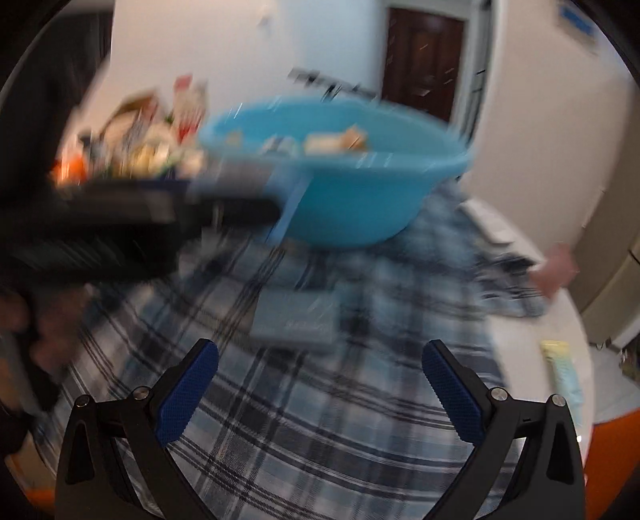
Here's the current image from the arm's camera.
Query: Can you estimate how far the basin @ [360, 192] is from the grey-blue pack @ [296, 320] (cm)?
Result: 10.6 centimeters
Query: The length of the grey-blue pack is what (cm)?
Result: 6.4 centimeters
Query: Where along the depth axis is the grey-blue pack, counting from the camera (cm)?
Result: 18.0 centimeters
